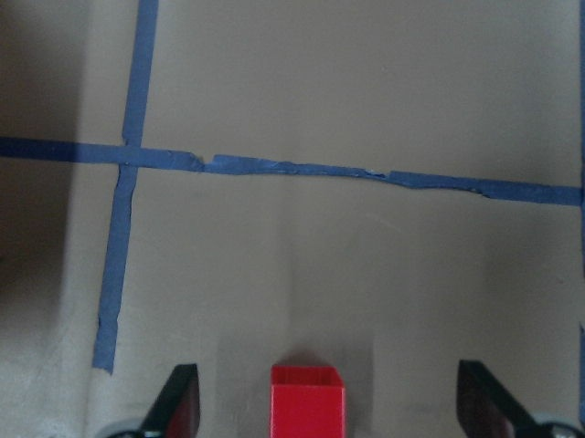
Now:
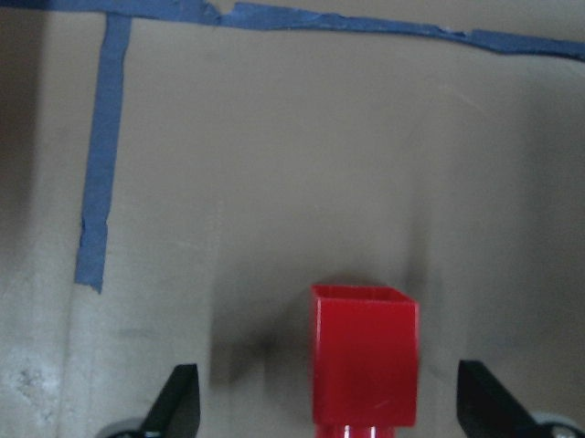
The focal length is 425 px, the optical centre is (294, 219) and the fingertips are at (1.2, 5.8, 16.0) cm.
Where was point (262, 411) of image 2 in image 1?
out of view
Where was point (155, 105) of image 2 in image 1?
[155, 231]
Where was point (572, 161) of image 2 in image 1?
[469, 267]
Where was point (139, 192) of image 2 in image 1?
[142, 297]
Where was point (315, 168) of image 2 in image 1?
[274, 276]
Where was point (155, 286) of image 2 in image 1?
[154, 369]
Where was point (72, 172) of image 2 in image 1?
[92, 283]
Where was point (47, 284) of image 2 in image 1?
[71, 368]
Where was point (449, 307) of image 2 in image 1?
[378, 380]
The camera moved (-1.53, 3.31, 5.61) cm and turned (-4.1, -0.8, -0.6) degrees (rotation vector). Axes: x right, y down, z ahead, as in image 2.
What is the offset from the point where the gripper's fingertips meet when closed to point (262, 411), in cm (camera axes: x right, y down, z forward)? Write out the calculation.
Same point in image 1: out of view, so can't triangulate
Estimated depth ≈ 15.9 cm
Right of the camera = (x - centre x) * depth / focal length = (262 - 294) * 15.9 / 425 = -1.2 cm
Down from the camera = (y - centre y) * depth / focal length = (411 - 219) * 15.9 / 425 = 7.2 cm
From the fingertips = (right, down, depth) - fingertips = (-1.2, 7.2, 15.9) - (1.2, 5.8, 16.0) = (-2.4, 1.4, -0.1) cm
Is that point where the fingertips would close? maybe
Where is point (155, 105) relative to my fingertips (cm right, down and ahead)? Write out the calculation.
Same point in image 1: (155, 231)
Lens distortion: small
With the camera's turn undone = (155, 231) rotated by (4.1, 0.8, 0.6) degrees = (161, 199)
Parallax in y = 199 - 105 = 94 px
Pixels from centre = 199 - 219 = -20 px
Depth = (focal length * move down - pixels from centre * move ahead) / parallax = (425 * 3.31 - (-20) * 5.61) / 94 = (1406.75 - (-112.2)) / 94 = 1518.95 / 94 = 16.2 cm
Right of the camera = (x - centre x) * depth / focal length = (155 - 294) * 16.2 / 425 = -5.3 cm
Down from the camera = (y - centre y) * depth / focal length = (105 - 219) * 16.2 / 425 = -4.3 cm
From the fingertips = (right, down, depth) - fingertips = (-5.3, -4.3, 16.2) - (1.2, 5.8, 16.0) = (-6.5, -10.1, 0.2) cm
Is that point where the fingertips would close? no
